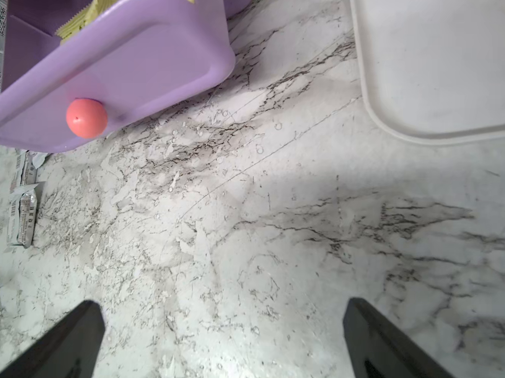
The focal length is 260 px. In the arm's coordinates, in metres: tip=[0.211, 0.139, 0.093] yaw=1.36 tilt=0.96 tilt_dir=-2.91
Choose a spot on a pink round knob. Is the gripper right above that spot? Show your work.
Pink round knob: at (86, 117)
Where the gripper would land: (293, 301)
Gap right in the picture ≈ -0.086 m
Gap up in the picture ≈ 0.097 m
Picture right, in the arm's axes = (cos(yaw), sin(yaw)) = (cos(1.36), sin(1.36)) = (0.209, 0.978)
Picture up, in the arm's axes = (-sin(yaw), cos(yaw)) = (-0.978, 0.209)
Move = gap right * picture right + gap up * picture up = -0.086 * (0.209, 0.978) + 0.097 * (-0.978, 0.209) = (-0.113, -0.064) m
New position = tip + move = (0.211, 0.139) + (-0.113, -0.064) = (0.098, 0.075) m
Distance to move = sqrt((-0.113)^2 + (-0.064)^2) = 0.130 m
Lined up (within 0.02 m)? 0.130 >= 0.02, so no
